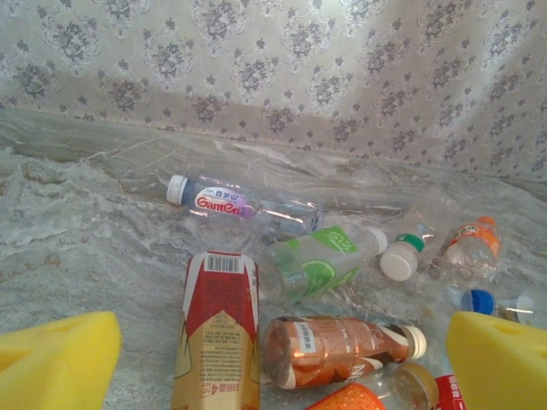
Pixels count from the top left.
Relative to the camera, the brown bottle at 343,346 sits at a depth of 282 millimeters.
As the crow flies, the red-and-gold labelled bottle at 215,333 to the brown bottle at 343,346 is 108 millimeters.
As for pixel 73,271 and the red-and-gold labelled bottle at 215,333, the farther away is pixel 73,271.
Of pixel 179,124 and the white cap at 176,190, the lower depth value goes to the white cap at 176,190.
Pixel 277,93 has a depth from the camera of 506 millimeters.
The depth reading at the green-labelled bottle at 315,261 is 334 millimeters.
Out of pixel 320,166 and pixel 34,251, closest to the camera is pixel 34,251.
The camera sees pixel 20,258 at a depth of 317 millimeters.
